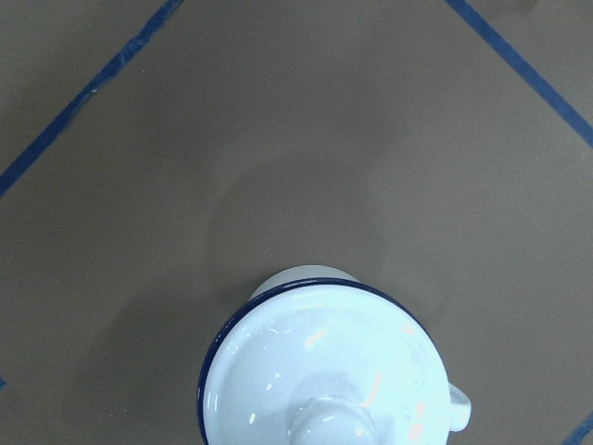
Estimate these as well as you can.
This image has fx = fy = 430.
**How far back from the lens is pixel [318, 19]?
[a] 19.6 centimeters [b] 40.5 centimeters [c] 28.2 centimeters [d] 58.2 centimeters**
c

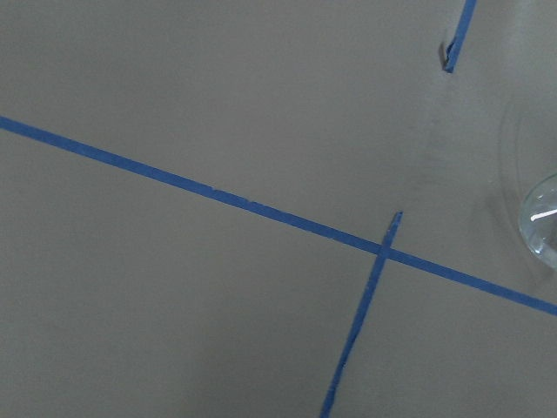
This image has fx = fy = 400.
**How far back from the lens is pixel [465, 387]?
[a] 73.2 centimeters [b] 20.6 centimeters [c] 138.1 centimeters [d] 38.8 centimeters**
d

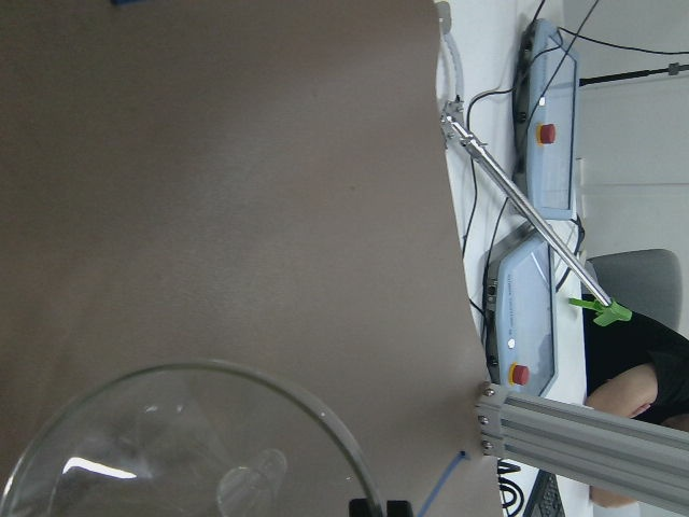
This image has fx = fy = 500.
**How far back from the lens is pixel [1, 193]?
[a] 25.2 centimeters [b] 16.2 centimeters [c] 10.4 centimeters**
b

